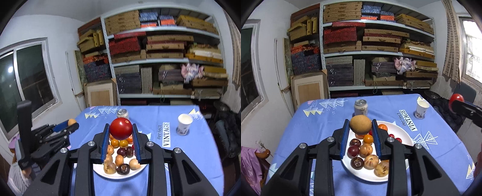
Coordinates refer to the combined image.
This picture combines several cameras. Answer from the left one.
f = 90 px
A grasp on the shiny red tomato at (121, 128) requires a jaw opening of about 1.2in.
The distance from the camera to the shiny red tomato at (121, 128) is 4.3in.
